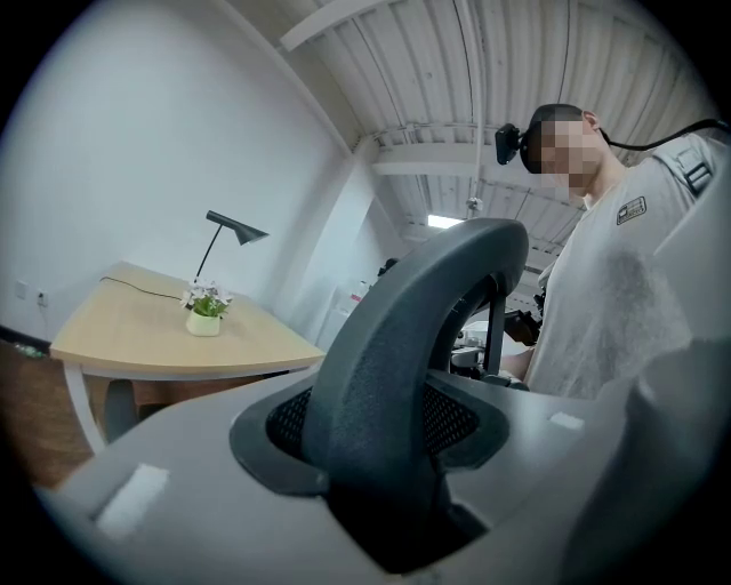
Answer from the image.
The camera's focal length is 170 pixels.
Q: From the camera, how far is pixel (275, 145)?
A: 108.3 cm
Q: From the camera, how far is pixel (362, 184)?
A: 182.6 cm
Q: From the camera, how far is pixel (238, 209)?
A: 105.7 cm
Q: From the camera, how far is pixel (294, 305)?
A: 151.4 cm
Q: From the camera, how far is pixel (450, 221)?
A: 196.4 cm
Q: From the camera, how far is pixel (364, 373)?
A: 6.2 cm
